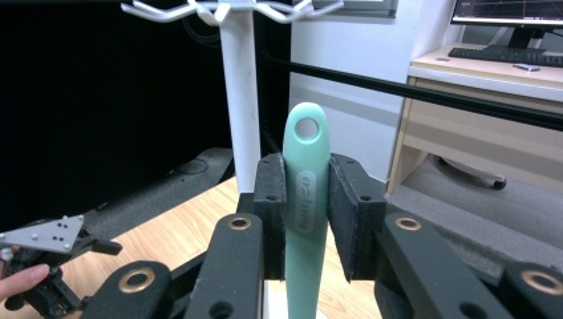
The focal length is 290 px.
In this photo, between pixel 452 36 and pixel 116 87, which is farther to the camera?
pixel 452 36

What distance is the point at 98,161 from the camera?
139.2 centimetres

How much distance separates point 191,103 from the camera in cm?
168.2

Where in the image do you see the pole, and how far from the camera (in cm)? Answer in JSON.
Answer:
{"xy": [241, 100], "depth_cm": 17.9}

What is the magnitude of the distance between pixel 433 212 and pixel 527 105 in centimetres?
67.3

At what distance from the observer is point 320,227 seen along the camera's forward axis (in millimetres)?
118

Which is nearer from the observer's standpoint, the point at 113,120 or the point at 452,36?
the point at 113,120

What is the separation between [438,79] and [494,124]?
0.957 feet

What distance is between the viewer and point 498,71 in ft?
3.65

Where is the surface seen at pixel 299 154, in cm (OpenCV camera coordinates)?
(0.6, -0.1, 9.9)

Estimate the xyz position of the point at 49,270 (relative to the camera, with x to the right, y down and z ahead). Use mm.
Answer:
(-295, 142, 365)

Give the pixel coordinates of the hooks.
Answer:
[229,9]

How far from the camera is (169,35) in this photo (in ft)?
4.67

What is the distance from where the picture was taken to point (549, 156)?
1.10 meters

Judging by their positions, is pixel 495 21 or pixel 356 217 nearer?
pixel 356 217

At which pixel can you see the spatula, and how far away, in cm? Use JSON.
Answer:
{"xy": [306, 200], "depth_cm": 10.9}

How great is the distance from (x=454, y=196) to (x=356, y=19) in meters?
1.11

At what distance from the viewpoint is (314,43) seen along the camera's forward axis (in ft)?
5.27

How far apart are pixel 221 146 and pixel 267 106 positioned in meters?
0.49

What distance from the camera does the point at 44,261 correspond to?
1.174 feet
